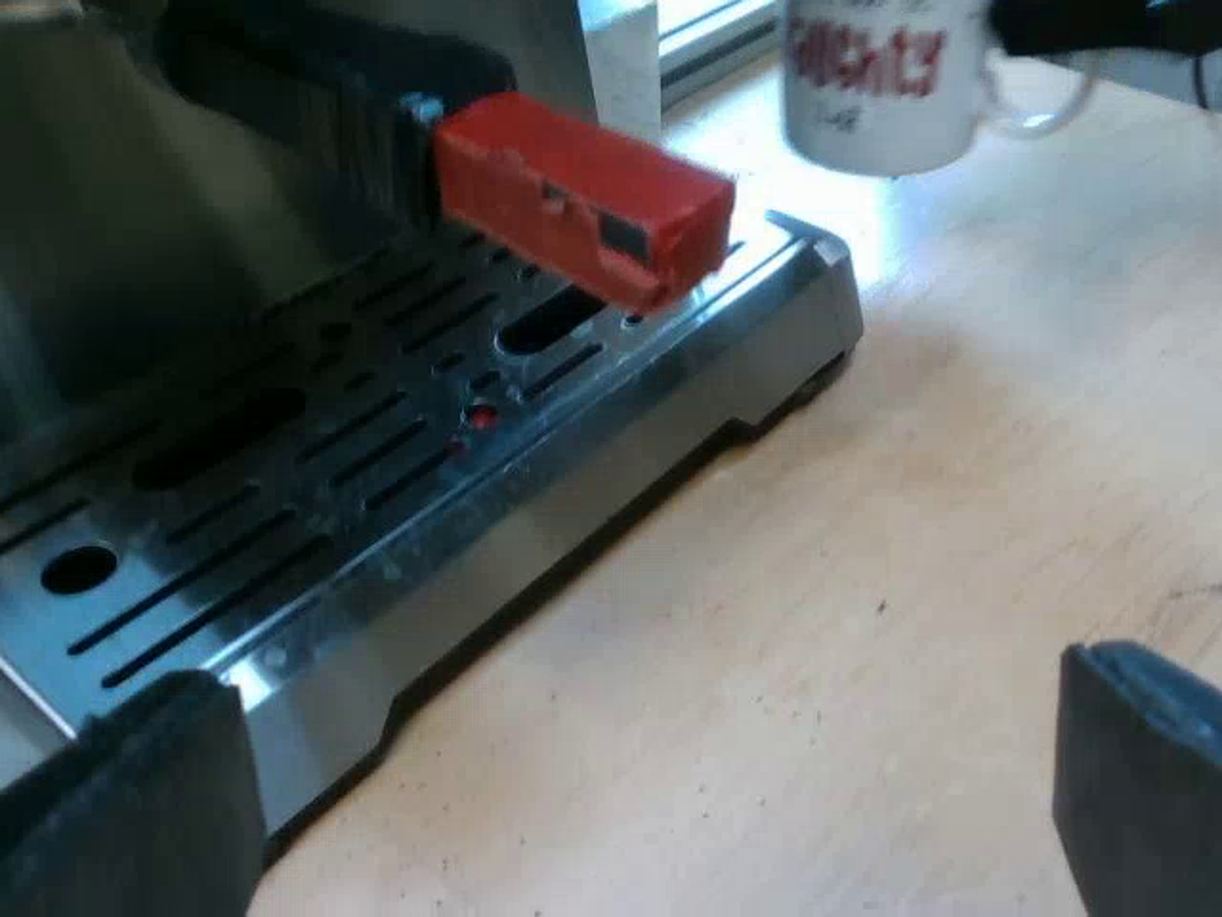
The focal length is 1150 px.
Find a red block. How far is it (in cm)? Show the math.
Location: (583, 191)
Endpoints: (433, 139), (723, 264)
Size in the image = sqrt((723 - 433)^2 + (264 - 139)^2) = 316 px
Actual size ≈ 5.0 cm
Depth = focal length * actual size / size in the image = 1150 * 5.0 / 316 = 18.2 cm
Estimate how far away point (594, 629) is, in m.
0.35
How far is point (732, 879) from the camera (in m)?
0.29
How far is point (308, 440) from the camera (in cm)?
34.3
